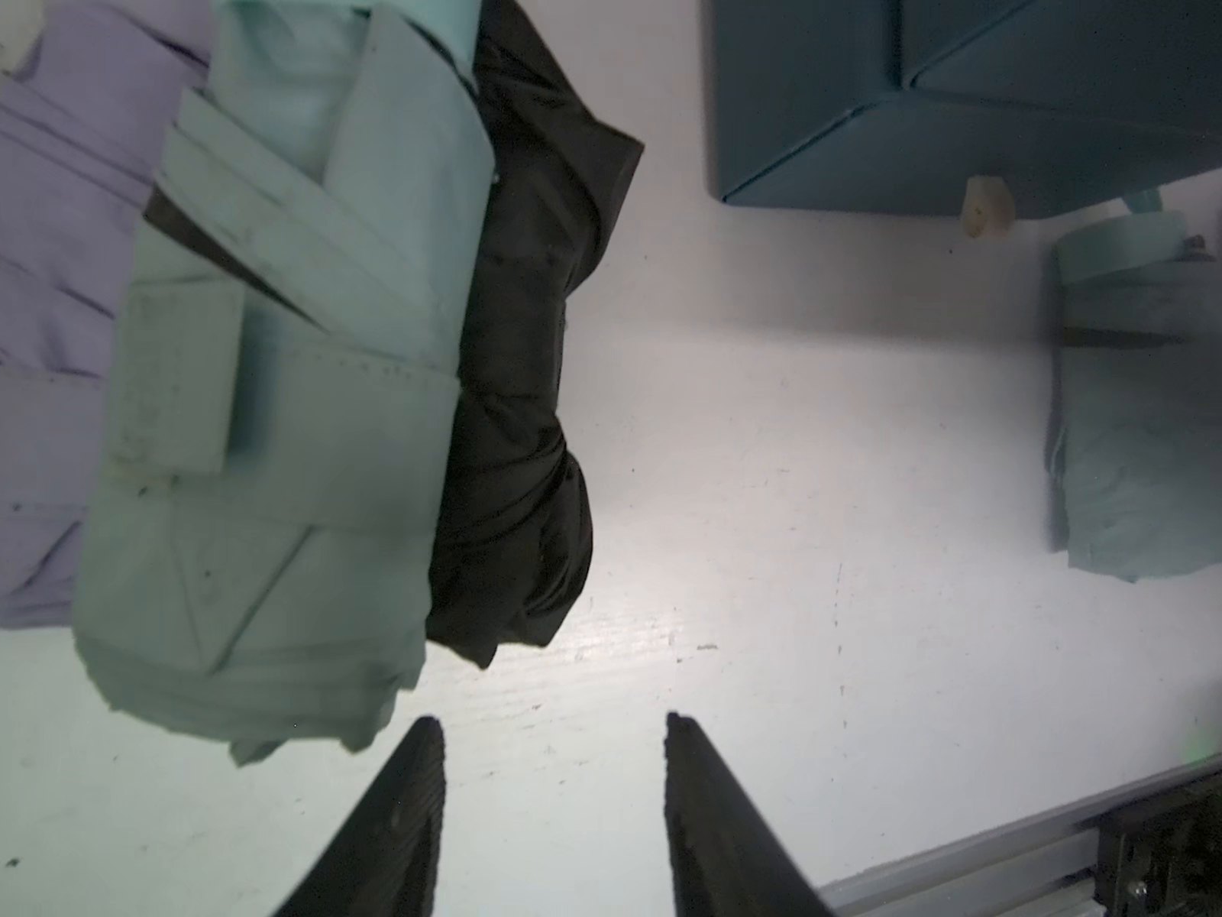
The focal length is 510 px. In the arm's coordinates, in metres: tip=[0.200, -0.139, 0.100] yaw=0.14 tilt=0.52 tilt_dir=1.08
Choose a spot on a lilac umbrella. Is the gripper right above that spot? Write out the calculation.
Lilac umbrella: pixel (23, 358)
Going straight down, the gripper lands at: (509, 640)
Gap right in the image: about -0.108 m
Gap up in the image: about 0.070 m
Image right, in the arm's axes = (cos(yaw), sin(yaw)) = (cos(0.14), sin(0.14)) = (0.990, 0.140)
Image up, in the arm's axes = (-sin(yaw), cos(yaw)) = (-0.140, 0.990)
Move = gap right * image right + gap up * image up = -0.108 * (0.990, 0.140) + 0.070 * (-0.140, 0.990) = (-0.117, 0.054) m
New position = tip + move = (0.200, -0.139) + (-0.117, 0.054) = (0.083, -0.085) m
Length of the move = sqrt((-0.117)^2 + 0.054^2) = 0.129 m
Lined up (within 0.02 m)? 0.129 >= 0.02, so no
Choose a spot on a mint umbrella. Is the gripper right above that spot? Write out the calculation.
Mint umbrella: pixel (285, 398)
Going straight down, the gripper lands at: (509, 640)
Gap right in the image: about -0.047 m
Gap up in the image: about 0.060 m
Image right, in the arm's axes = (cos(yaw), sin(yaw)) = (cos(0.14), sin(0.14)) = (0.990, 0.140)
Image up, in the arm's axes = (-sin(yaw), cos(yaw)) = (-0.140, 0.990)
Move = gap right * image right + gap up * image up = -0.047 * (0.990, 0.140) + 0.060 * (-0.140, 0.990) = (-0.055, 0.053) m
New position = tip + move = (0.200, -0.139) + (-0.055, 0.053) = (0.145, -0.086) m
Length of the move = sqrt((-0.055)^2 + 0.053^2) = 0.076 m
Lined up (within 0.02 m)? 0.076 >= 0.02, so no
